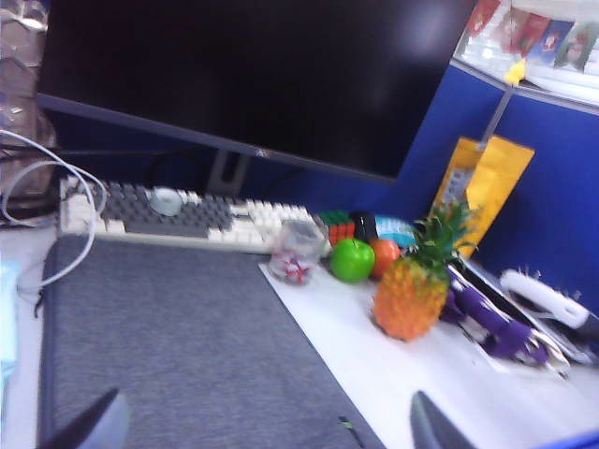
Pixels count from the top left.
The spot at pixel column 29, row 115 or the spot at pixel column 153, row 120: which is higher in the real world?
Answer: spot at pixel column 153, row 120
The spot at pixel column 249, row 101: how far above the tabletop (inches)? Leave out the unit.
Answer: 9.6
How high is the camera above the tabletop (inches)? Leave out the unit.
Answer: 12.1
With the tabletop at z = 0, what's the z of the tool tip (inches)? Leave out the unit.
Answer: 9.5
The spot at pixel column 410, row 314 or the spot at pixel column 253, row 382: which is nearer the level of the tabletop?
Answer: spot at pixel column 253, row 382
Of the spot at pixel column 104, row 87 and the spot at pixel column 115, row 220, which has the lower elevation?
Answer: spot at pixel column 115, row 220
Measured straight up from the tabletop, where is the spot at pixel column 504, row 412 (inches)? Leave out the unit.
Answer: 0.0
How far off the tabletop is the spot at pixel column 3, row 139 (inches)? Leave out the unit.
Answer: 4.4
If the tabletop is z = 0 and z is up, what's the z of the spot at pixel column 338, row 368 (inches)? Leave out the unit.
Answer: 0.0
